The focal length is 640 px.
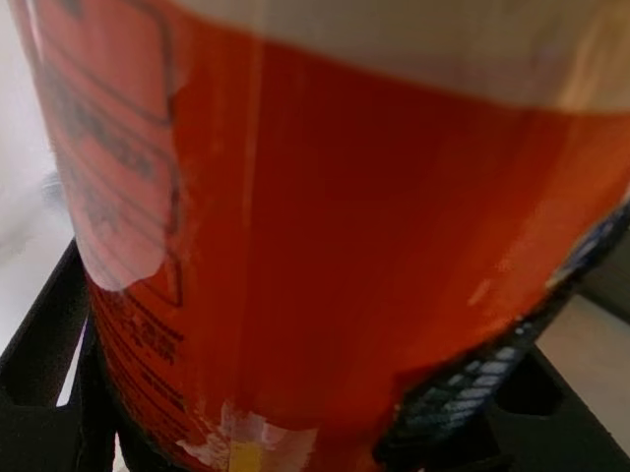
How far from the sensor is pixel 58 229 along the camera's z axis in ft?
1.476

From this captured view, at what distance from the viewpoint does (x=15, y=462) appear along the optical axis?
0.065 metres

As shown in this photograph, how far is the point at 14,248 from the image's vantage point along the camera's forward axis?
436 millimetres

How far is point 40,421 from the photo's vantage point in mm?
70

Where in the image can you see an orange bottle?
(357,280)
